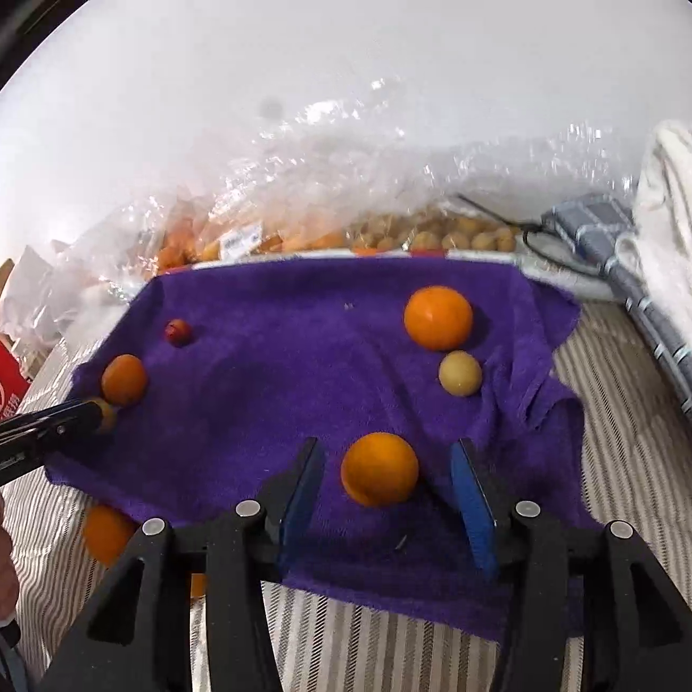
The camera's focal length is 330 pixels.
Input: If a marble started at the pale yellow fruit at (460, 373) and rolled straight toward the left edge of the photo, would it cross the photo's centre line?
(1) no
(2) yes
Output: (2) yes
Input: Suppose a toy car drives from the pale yellow fruit at (460, 373) straight to the photo's left side. Does it have to cross the middle of the photo?
(1) no
(2) yes
Output: (2) yes
